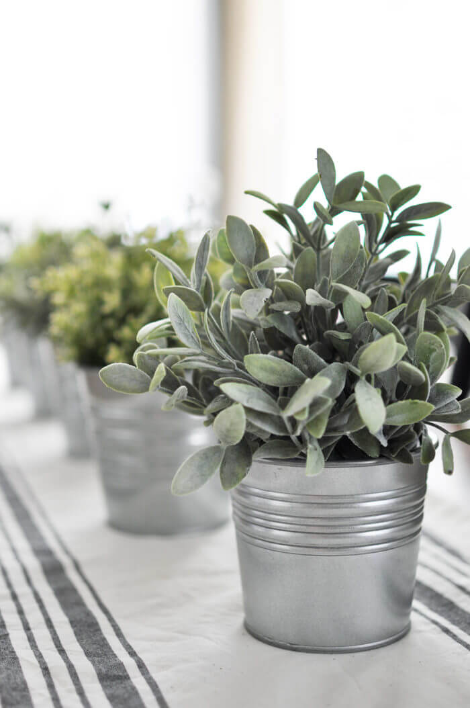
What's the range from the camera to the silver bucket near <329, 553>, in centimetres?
70.7 cm
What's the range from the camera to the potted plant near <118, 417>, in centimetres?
97.7 cm
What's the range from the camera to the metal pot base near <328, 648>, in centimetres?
71.9 cm
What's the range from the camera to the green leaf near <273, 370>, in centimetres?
66.7 cm
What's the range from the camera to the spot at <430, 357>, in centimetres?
69.1 cm
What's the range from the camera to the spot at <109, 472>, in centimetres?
99.9 cm
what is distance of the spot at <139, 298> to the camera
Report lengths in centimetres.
102.1 cm
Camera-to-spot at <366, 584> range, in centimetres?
71.4 cm
